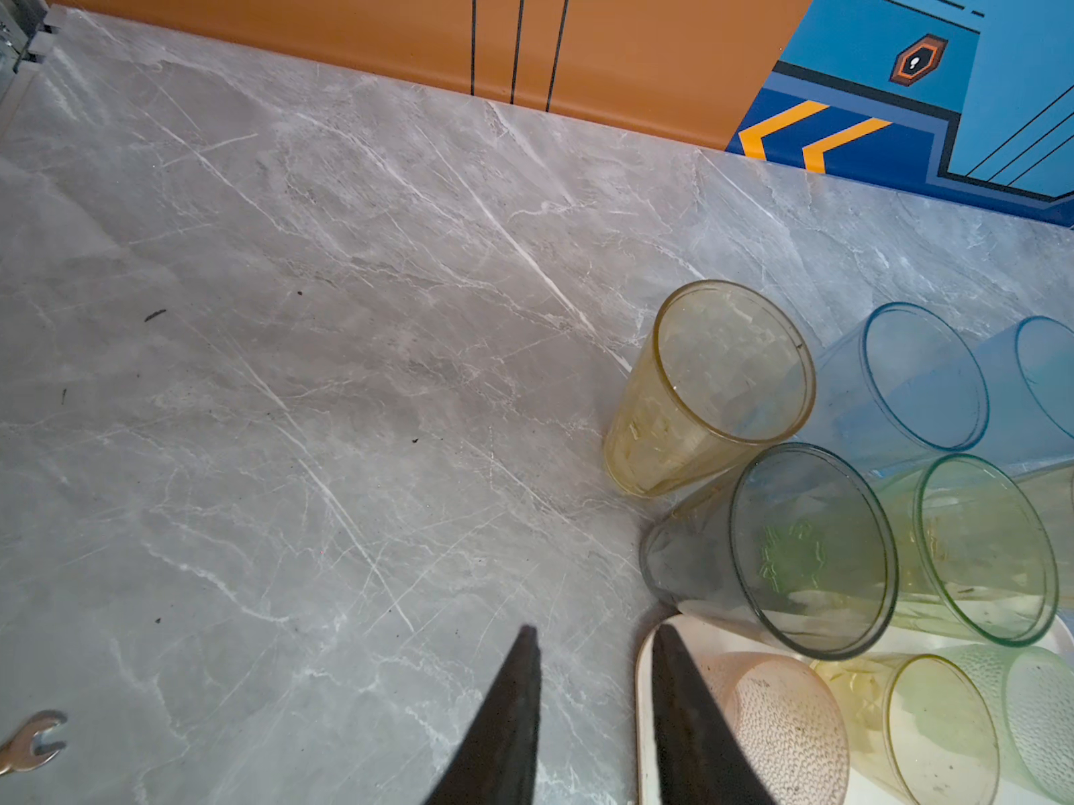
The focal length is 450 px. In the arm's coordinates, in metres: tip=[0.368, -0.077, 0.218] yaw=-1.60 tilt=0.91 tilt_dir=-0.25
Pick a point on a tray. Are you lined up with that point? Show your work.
Tray: at (706, 641)
Going straight down, the gripper lands at: (502, 622)
Gap right in the picture ≈ 0.132 m
Gap up in the picture ≈ -0.012 m
Picture right, in the arm's axes = (cos(yaw), sin(yaw)) = (cos(-1.60), sin(-1.60)) = (-0.029, -1.000)
Picture up, in the arm's axes = (-sin(yaw), cos(yaw)) = (1.000, -0.029)
Move = gap right × picture right + gap up × picture up = 0.132 × (-0.029, -1.000) + (-0.012) × (1.000, -0.029) = (-0.016, -0.132) m
Goal = tip + move = (0.368, -0.077) + (-0.016, -0.132) = (0.352, -0.209) m
Distance to move = √((-0.016)² + (-0.132)²) = 0.133 m
Lined up (within 0.02 m)? 0.133 ≥ 0.02, so no
